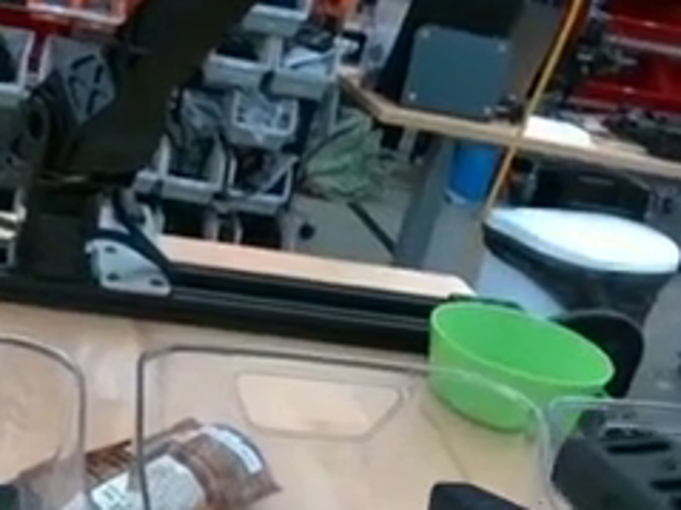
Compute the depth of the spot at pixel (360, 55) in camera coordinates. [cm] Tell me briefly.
Relative to the camera, the spot at pixel (360, 55) sits at a depth of 246.7 centimeters.
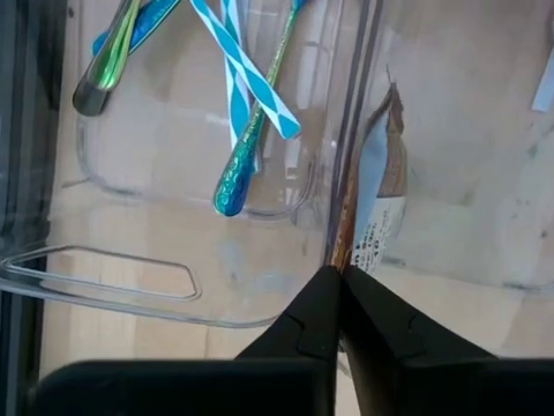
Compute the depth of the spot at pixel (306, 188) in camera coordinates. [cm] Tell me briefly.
Relative to the camera, the spot at pixel (306, 188) sits at a depth of 22.1 centimeters.
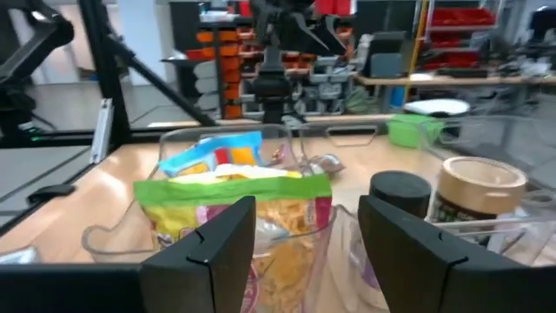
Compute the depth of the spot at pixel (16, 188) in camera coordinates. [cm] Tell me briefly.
Relative to the camera, the spot at pixel (16, 188) sits at a depth of 215.8 centimeters.
